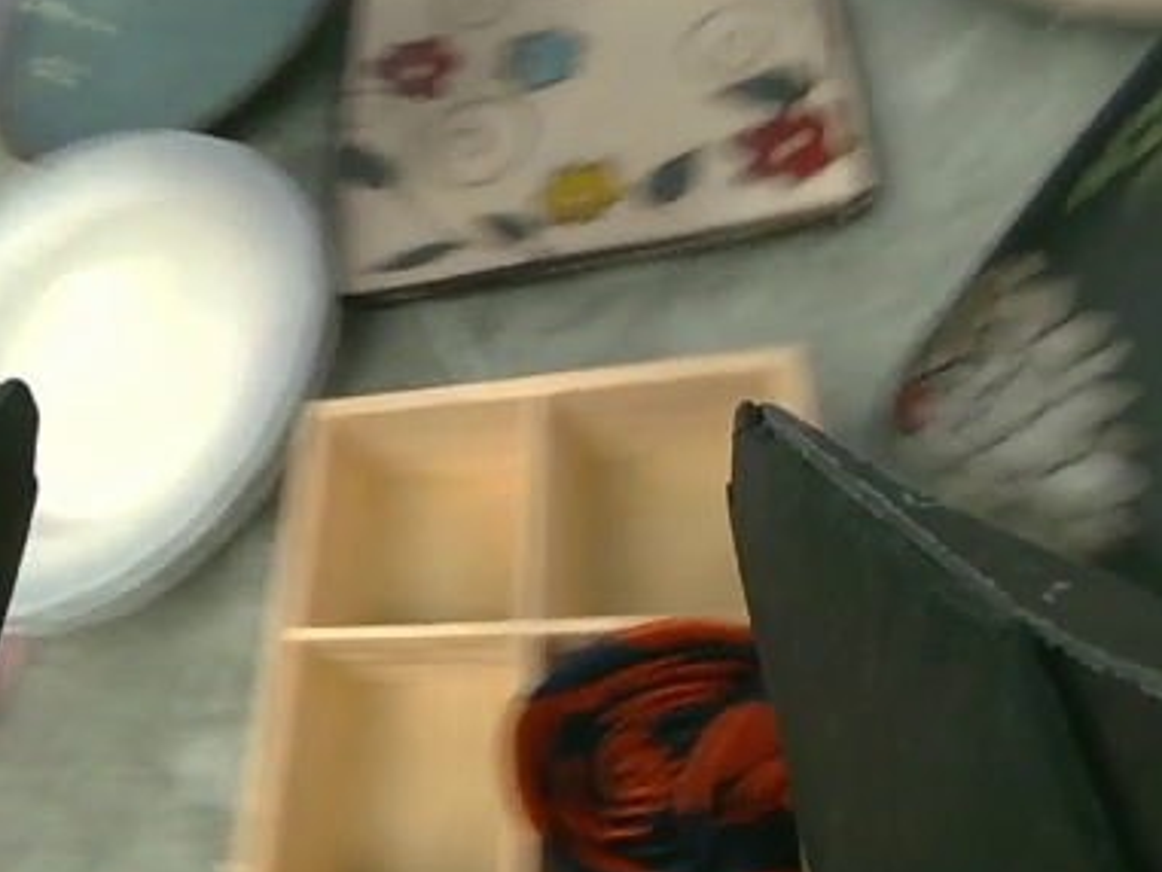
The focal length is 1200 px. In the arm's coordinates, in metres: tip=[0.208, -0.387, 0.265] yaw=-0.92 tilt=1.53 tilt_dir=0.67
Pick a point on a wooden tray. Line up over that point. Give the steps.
Wooden tray: at (477, 532)
Where the gripper would land: (646, 808)
Error right in the image ≈ -0.055 m
Error up in the image ≈ 0.104 m
Image right, in the arm's axes = (cos(yaw), sin(yaw)) = (cos(-0.92), sin(-0.92)) = (0.606, -0.796)
Image up, in the arm's axes = (-sin(yaw), cos(yaw)) = (0.796, 0.606)
Move = error right · image right + error up · image up = -0.055 · (0.606, -0.796) + 0.104 · (0.796, 0.606) = (0.049, 0.107) m
New position = tip + move = (0.208, -0.387) + (0.049, 0.107) = (0.257, -0.280) m
Distance to move = √(0.049² + 0.107²) = 0.118 m
Lined up before the move (within 0.02 m)? 0.118 ≥ 0.02, so no
